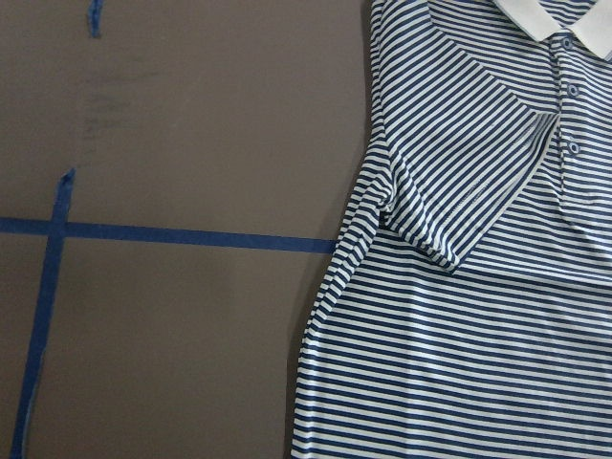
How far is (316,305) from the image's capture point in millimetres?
296

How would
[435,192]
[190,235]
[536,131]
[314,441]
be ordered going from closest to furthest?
[314,441] → [190,235] → [435,192] → [536,131]

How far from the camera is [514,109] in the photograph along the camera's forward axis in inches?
14.39

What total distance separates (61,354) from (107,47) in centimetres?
21.6

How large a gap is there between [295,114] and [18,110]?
0.625 feet

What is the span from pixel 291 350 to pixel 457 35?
29.4 cm

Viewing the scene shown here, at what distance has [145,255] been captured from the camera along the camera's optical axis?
0.962 feet

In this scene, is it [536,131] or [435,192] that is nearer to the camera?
[435,192]

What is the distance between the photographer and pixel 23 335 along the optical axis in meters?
0.270

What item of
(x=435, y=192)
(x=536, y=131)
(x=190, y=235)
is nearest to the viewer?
(x=190, y=235)

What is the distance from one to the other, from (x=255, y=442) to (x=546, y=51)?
39.1cm

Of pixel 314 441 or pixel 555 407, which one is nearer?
pixel 314 441

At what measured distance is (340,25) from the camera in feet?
1.183

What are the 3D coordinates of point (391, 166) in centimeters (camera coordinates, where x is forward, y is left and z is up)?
(31.9, -6.1, 4.7)

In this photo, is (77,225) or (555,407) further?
(555,407)

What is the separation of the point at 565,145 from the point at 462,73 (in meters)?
0.103

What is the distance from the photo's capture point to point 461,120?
0.350 metres

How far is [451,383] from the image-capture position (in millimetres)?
303

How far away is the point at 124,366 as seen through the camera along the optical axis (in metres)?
0.275

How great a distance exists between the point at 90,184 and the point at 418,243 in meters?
0.229

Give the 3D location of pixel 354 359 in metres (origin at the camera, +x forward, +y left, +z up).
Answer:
(0.297, -0.032, -0.085)

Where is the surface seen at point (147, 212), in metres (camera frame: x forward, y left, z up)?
(0.300, 0.107, 0.013)

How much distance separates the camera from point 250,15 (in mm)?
348
